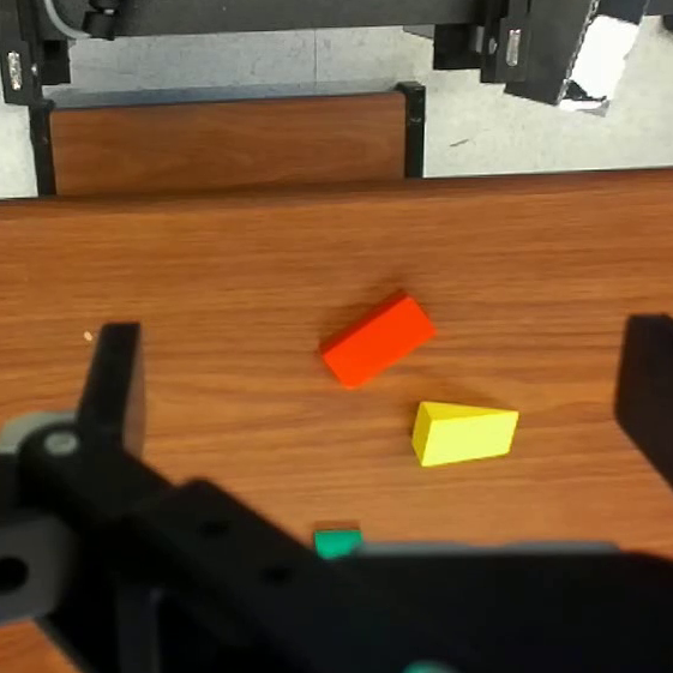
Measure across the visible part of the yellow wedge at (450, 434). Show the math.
Real size ~ 6.2 cm
Endpoints: (412, 434), (514, 434)
Size in the image = 514 - 412 = 102 px
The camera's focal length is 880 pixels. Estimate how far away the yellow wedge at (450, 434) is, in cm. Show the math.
Distance from the camera = focal length * real size / size in the image = 880 * 6.2 / 102 = 53.5 cm
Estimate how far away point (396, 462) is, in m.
0.543
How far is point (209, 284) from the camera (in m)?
0.500
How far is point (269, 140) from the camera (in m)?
1.129
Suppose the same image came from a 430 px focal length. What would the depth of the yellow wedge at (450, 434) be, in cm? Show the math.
Distance from the camera = focal length * real size / size in the image = 430 * 6.2 / 102 = 26.1 cm
